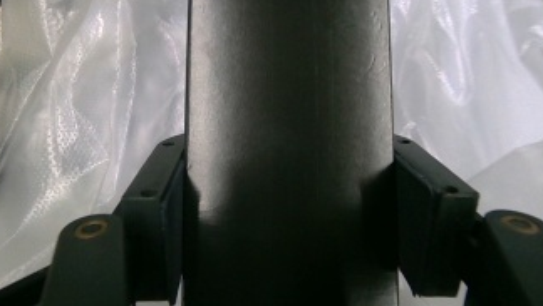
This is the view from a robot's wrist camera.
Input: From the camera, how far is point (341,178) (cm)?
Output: Roughly 8.3 cm from the viewpoint.
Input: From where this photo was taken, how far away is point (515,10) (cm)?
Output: Close to 17.8 cm.
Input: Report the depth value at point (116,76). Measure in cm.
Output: Somewhere near 14.0 cm.
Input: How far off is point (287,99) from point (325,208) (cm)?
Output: Roughly 2.6 cm.
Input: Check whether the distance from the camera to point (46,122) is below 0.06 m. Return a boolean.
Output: false
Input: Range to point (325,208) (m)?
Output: Estimated at 0.082 m.
